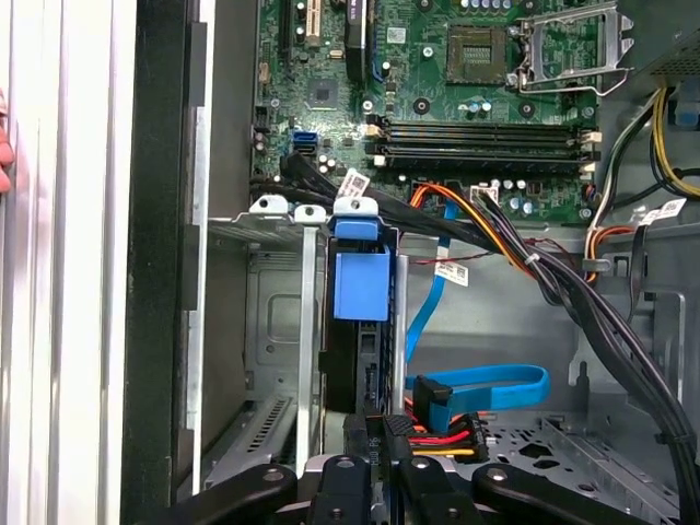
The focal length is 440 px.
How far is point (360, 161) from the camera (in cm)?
31.2
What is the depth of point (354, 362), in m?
0.177
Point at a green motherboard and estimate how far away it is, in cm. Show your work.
Location: (441, 55)
Edges: (256, 98), (595, 113)
Apparent size = sqrt((595 - 256)^2 + (113 - 98)^2) = 339 px
Actual size: about 24.4 cm
Distance = focal length * actual size / apparent size = 440 * 24.4 / 339 = 31.7 cm
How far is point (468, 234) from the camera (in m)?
0.260
